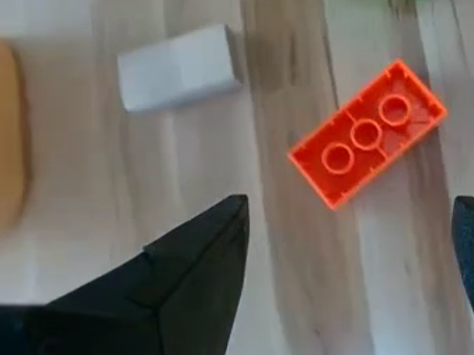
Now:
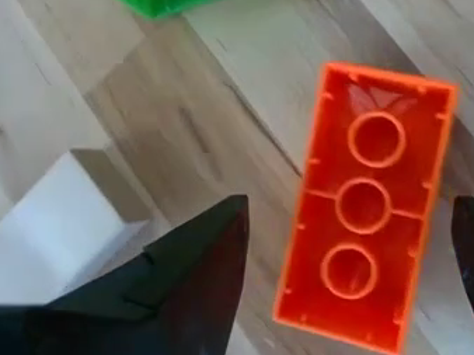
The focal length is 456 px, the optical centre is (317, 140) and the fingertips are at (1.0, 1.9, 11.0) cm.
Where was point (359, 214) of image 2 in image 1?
[360, 136]
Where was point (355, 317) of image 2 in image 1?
[325, 180]
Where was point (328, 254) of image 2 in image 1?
[334, 144]
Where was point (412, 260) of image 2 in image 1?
[370, 172]
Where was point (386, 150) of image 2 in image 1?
[395, 117]
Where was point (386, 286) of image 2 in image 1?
[349, 176]
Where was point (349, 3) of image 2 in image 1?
[413, 29]
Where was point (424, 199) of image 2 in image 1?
[394, 150]
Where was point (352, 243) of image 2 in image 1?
[348, 147]
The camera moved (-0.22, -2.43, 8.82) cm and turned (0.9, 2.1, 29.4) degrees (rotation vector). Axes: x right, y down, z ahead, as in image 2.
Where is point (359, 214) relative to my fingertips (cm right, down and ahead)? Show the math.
In image 1: (360, 136)
Lens distortion: small
With the camera's turn undone = (360, 136) rotated by (-0.9, -2.1, -29.4) degrees = (338, 127)
Parallax in y = 127 - 214 = -87 px
Pixels from centre = 127 - 140 = -13 px
Depth = (focal length × move down - pixels from centre × move ahead) / parallax = (456 × (-2.43) - (-13) × 8.82) / (-87) = (-1108.08 - (-114.66)) / (-87) = -993.42 / (-87) = 11.4 cm
Right of the camera = (x - centre x) × depth / focal length = (359 - 317) × 11.4 / 456 = 1.1 cm
Down from the camera = (y - centre y) × depth / focal length = (214 - 140) × 11.4 / 456 = 1.9 cm
Offset = (right, down, depth) - fingertips = (1.1, 1.9, 11.4) - (1.0, 1.9, 11.0) = (0.1, 0.0, 0.4) cm
Between the fingers? yes
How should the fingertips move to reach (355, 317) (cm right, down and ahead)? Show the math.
In image 1: (325, 180)
Lens distortion: small
With the camera's turn undone = (325, 180) rotated by (-0.9, -2.1, -29.4) degrees = (329, 182)
Parallax in y = 182 - 317 = -135 px
Pixels from centre = 182 - 140 = 42 px
Depth = (focal length × move down - pixels from centre × move ahead) / parallax = (456 × (-2.43) - 42 × 8.82) / (-135) = (-1108.08 - 370.44) / (-135) = -1478.52 / (-135) = 11.0 cm
Right of the camera = (x - centre x) × depth / focal length = (355 - 317) × 11.0 / 456 = 0.9 cm
Down from the camera = (y - centre y) × depth / focal length = (317 - 140) × 11.0 / 456 = 4.3 cm
Offset = (right, down, depth) - fingertips = (0.9, 4.3, 11.0) - (1.0, 1.9, 11.0) = (-0.1, 2.4, 0.0) cm
Between the fingers? no
